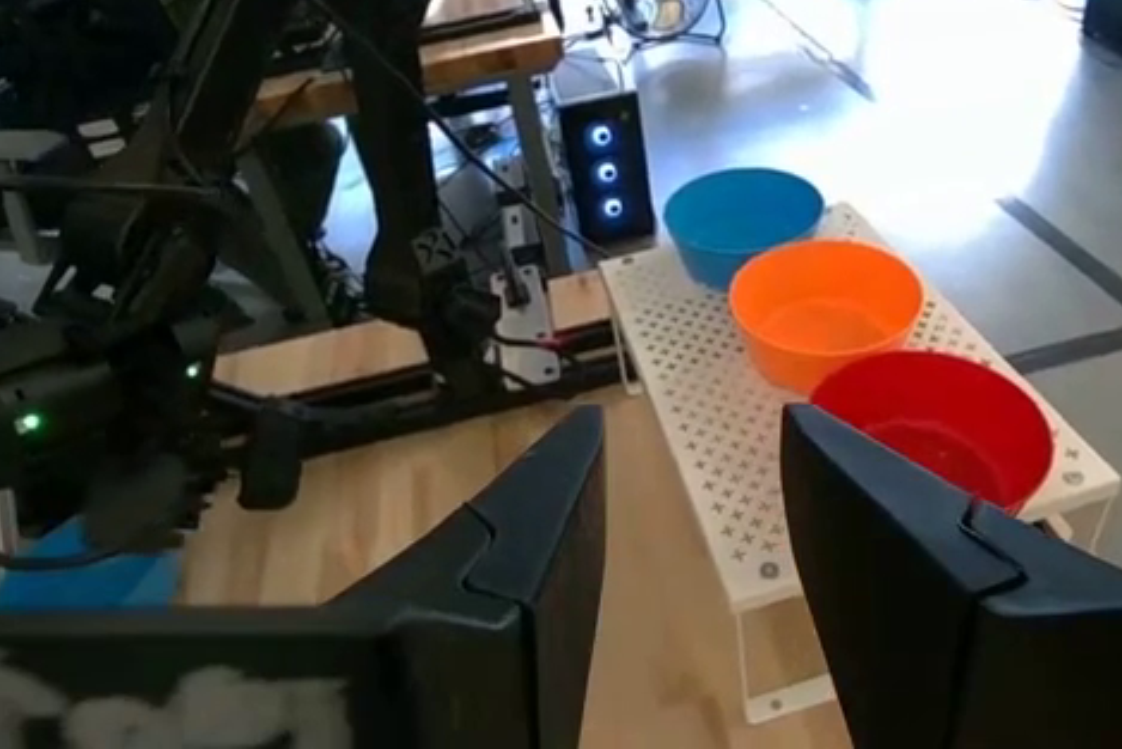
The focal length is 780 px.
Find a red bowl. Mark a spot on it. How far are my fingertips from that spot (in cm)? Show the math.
Where the fingertips would meet: pixel (712, 445), depth ~ 10.9 cm
Red bowl: pixel (931, 403), depth ~ 43.5 cm
Ahead = object depth - fingertip depth = 43.5 - 10.9 = 32.6 cm
Right of the fingertips ~ 15.4 cm
Down from the fingertips ~ 3.3 cm
Straight-line distance = sqrt(ahead**2 + right**2 + down**2) = sqrt(32.6**2 + 15.4**2 + 3.3**2) = 36.2 cm
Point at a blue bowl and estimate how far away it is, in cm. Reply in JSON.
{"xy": [740, 211], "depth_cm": 61.6}
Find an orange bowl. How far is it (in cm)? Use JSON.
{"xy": [824, 293], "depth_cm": 52.2}
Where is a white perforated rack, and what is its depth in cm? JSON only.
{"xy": [718, 403], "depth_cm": 48.7}
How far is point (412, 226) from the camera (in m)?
0.595
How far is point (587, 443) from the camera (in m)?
0.091
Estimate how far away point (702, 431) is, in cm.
47.0
